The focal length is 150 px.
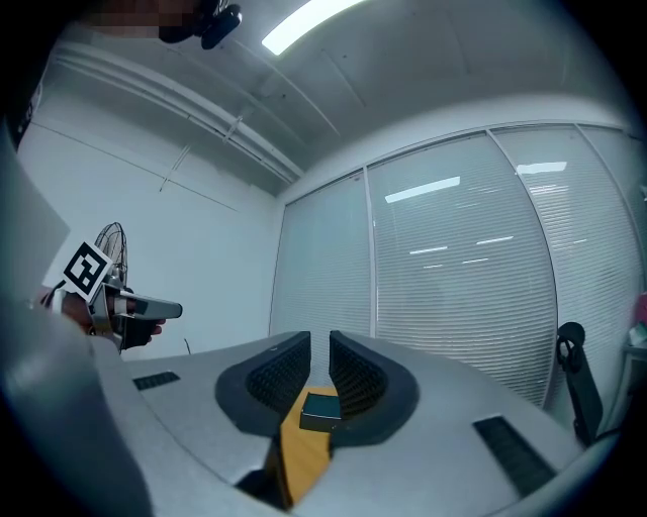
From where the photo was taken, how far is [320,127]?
78.65 inches

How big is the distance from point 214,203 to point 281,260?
104.1 centimetres

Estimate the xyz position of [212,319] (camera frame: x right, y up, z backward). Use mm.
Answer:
(-1077, -632, -1256)

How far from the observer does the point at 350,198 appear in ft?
4.340

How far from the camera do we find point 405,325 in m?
0.783

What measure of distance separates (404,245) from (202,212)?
194.6 centimetres

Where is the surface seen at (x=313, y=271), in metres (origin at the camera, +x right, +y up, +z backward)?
(-0.074, -0.138, -1.350)

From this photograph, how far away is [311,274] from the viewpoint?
135.6cm

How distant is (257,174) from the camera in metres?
2.059

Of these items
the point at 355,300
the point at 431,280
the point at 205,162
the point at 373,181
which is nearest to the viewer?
the point at 431,280

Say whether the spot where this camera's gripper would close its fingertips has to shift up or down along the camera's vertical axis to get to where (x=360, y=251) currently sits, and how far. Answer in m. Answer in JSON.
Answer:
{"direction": "up", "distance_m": 0.081}

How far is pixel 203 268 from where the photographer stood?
1313 mm

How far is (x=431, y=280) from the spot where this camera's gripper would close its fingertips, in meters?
0.919

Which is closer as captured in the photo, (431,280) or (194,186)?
(431,280)

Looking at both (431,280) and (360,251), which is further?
(360,251)

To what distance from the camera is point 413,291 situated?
2.663ft

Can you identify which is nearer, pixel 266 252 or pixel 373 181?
pixel 373 181

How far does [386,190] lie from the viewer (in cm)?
110.7

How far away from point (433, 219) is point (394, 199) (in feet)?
1.067

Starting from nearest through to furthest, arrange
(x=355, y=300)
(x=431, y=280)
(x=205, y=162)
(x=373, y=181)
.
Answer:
(x=431, y=280) → (x=355, y=300) → (x=373, y=181) → (x=205, y=162)

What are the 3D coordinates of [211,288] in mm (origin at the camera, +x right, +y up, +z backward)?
(-1110, -329, -1329)

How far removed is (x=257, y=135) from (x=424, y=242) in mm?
1903

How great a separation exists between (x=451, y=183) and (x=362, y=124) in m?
1.381

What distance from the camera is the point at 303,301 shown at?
1.330 metres

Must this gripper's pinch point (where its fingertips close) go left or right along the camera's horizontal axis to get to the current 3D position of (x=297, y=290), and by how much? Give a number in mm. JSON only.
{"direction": "left", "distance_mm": 224}

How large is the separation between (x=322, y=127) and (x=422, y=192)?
2019 millimetres

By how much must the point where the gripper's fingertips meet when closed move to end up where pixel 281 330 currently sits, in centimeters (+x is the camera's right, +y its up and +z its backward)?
(-39.5, -69.3, -129.5)
